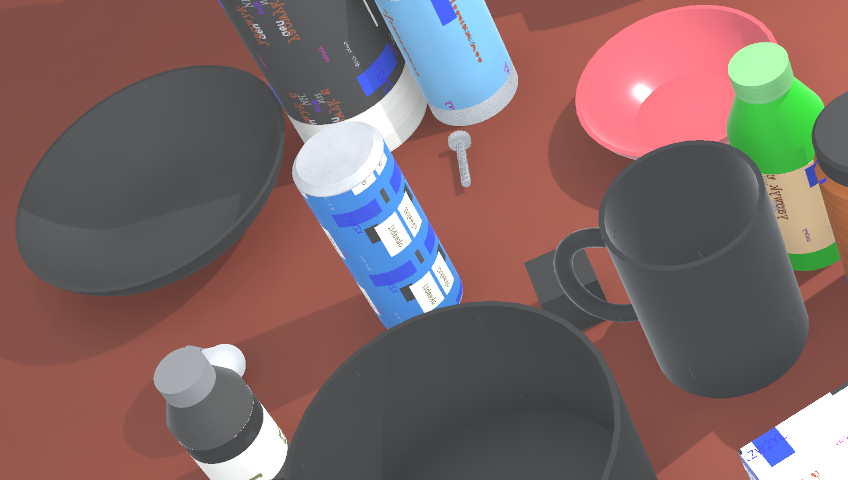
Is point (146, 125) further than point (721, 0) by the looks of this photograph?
Yes

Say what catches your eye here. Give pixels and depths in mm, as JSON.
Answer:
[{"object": "bottle", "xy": [782, 148], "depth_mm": 848}, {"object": "bolt", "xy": [460, 147], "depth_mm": 1062}]

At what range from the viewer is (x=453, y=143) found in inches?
42.04

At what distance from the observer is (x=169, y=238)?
1.115 metres

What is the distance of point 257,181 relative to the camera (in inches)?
43.76

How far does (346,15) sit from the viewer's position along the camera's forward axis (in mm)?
1025

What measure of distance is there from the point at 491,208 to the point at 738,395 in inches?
8.63

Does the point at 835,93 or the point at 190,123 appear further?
the point at 190,123

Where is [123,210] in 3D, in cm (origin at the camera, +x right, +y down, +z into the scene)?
(-20.3, -2.0, 115.0)

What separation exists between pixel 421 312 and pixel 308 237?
13.5cm

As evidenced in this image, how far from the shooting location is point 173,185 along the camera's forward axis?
3.768 ft

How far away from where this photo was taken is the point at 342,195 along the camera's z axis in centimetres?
89.5

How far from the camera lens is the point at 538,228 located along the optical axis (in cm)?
100.8

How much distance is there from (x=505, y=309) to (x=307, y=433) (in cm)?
11.7

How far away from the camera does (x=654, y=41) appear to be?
104.3 centimetres

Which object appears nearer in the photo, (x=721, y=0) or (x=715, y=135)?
(x=715, y=135)

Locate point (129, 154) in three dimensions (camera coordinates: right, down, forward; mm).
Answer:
(-203, -59, 1171)

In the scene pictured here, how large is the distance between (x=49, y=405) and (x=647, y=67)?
1.398ft
